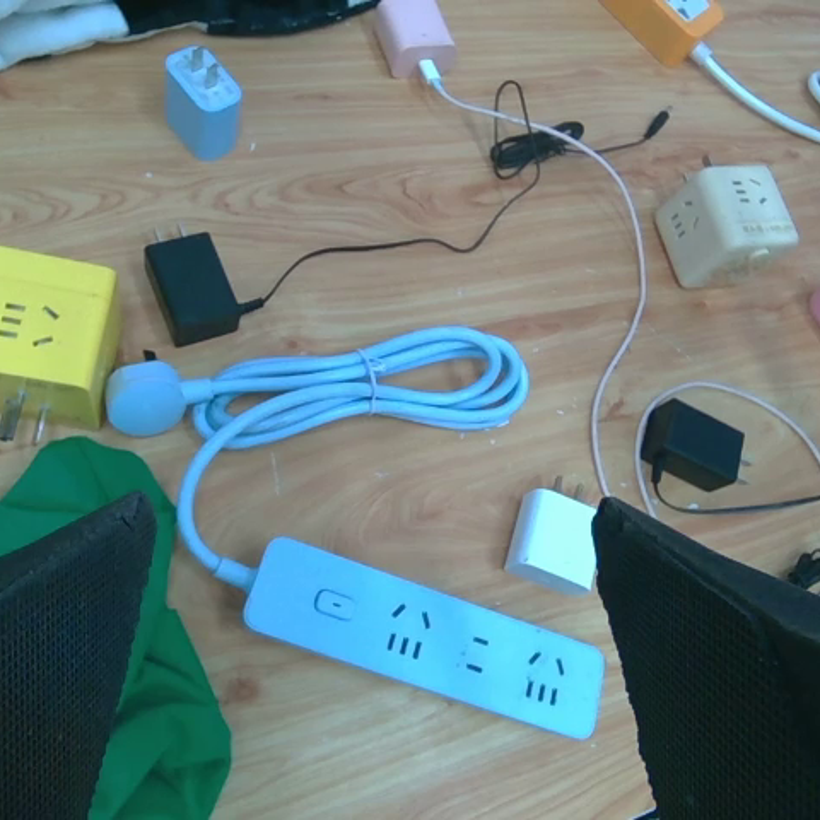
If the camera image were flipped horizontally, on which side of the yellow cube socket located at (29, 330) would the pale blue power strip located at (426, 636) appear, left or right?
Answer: left
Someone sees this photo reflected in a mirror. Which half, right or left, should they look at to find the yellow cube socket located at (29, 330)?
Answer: right
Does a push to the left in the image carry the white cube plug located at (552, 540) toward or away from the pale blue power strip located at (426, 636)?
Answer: toward
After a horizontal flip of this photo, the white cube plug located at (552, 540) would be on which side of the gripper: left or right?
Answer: left
